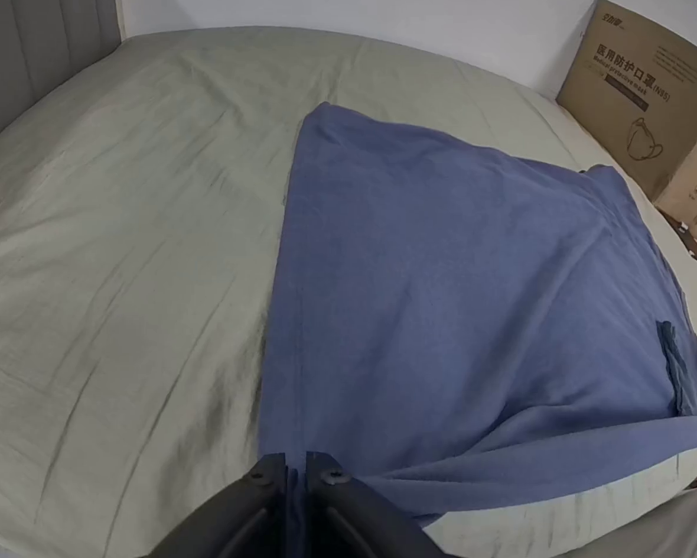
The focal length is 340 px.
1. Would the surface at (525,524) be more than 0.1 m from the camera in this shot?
yes
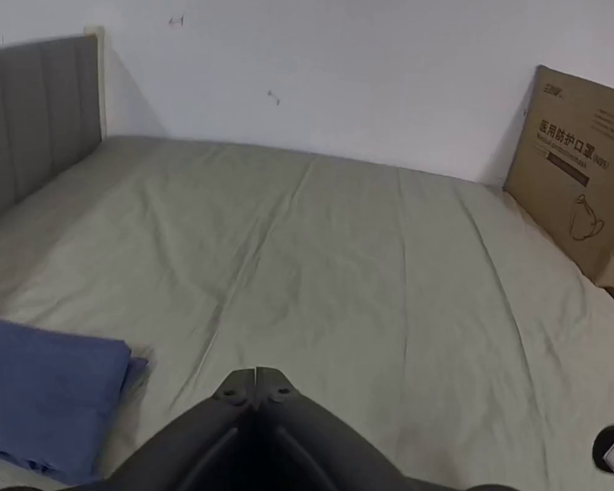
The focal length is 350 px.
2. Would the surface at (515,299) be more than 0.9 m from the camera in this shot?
no
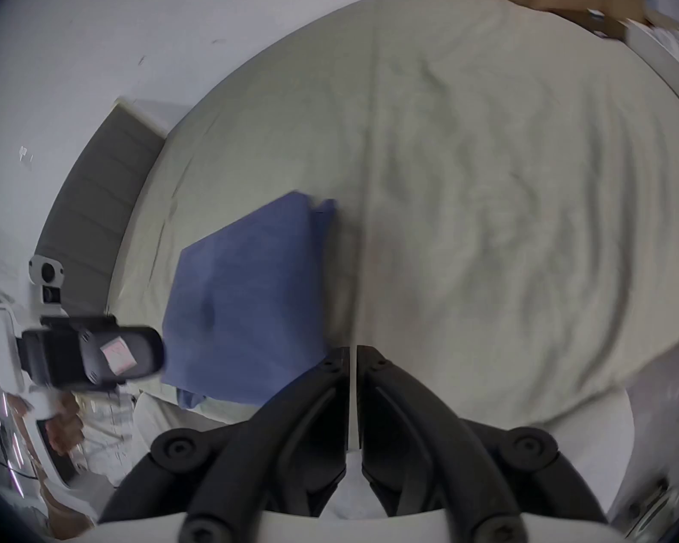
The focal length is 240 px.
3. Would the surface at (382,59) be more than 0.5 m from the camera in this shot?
no
